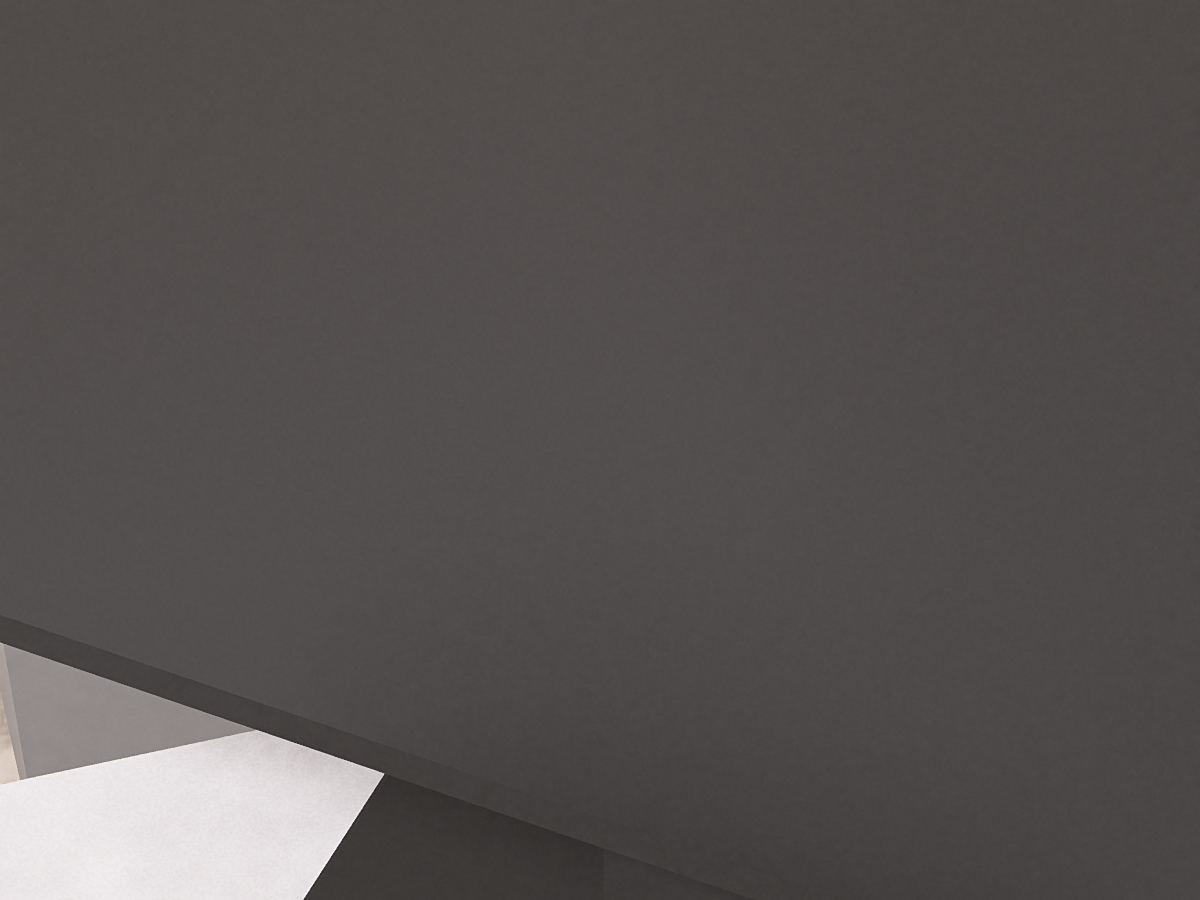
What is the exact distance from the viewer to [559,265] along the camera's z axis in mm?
688

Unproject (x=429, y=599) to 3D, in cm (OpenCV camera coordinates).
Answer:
(-3.8, 3.3, 77.2)

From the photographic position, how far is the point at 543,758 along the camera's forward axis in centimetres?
79.2

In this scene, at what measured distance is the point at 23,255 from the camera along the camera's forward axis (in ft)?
2.473

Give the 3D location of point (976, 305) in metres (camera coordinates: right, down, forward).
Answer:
(0.070, -0.027, 0.649)

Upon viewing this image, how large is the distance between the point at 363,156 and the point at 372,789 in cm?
27.4

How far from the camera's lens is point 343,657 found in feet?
2.620

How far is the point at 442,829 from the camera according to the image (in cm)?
89.8

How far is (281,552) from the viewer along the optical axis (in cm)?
78.3

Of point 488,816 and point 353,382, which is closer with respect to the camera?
point 353,382

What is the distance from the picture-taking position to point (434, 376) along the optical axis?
72.4 centimetres

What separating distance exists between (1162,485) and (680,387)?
0.326 feet

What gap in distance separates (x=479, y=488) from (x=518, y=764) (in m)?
0.085

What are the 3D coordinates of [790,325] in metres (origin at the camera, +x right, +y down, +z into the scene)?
(0.037, -0.024, 0.672)

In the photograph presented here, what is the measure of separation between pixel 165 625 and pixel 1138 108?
12.11 inches

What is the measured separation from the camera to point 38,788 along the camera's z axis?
3.024 ft

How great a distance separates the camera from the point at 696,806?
780mm

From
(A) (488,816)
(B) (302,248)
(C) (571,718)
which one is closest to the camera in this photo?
(B) (302,248)

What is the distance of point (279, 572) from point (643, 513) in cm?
10.5

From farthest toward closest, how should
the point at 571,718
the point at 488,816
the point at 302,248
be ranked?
1. the point at 488,816
2. the point at 571,718
3. the point at 302,248

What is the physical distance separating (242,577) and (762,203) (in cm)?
19.5

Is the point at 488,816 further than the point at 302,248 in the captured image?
Yes
